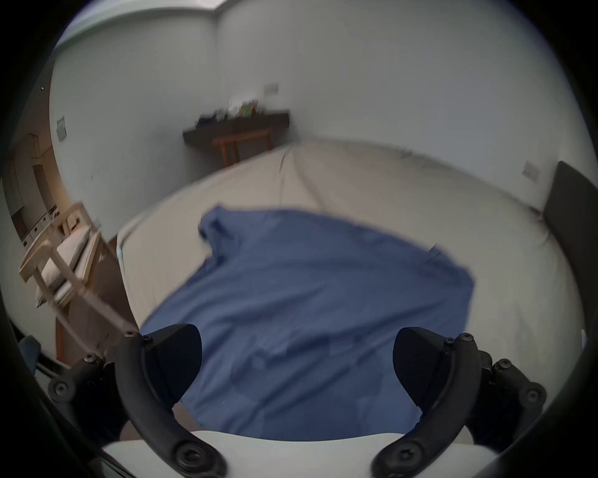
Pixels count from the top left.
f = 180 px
Is pixel [312, 190] located more distant from the camera compared to pixel [420, 240]? Write 1 for yes and 0 for no.
Answer: 1
Guess how far pixel [177, 180] is from the lens.
Answer: It's roughly 1581 mm from the lens.
So how far away from us is pixel [350, 138] in this picture?
Answer: Close to 1193 mm.
Please compute the straight-line distance between pixel [430, 325] and pixel [420, 240].
Answer: My estimate is 211 mm.
How far away does pixel [181, 229] sit from the point where this was shot?
Answer: Maybe 402 mm.
Checking: how far is pixel [430, 325] from my camera right now?
Answer: Pixel [430, 325] sits about 198 mm away.
Let me check the distance from pixel [350, 138] to pixel [177, 180].
Answer: Best guess: 1779 mm.
please estimate depth for pixel [348, 364]
Answer: That's 177 mm.
